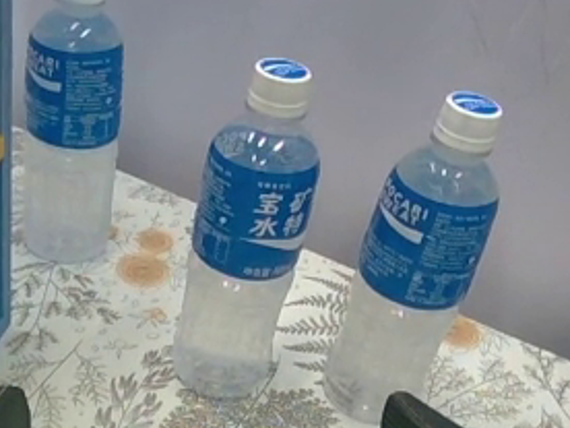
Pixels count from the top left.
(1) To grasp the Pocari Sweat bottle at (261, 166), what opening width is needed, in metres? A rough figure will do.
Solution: 0.06m, roughly.
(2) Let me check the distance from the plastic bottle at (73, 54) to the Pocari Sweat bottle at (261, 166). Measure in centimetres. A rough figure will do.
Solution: I'd say 16cm.
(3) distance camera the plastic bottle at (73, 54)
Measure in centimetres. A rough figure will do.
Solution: 50cm from the camera.
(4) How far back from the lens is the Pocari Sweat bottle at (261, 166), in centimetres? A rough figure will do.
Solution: About 42cm from the camera.
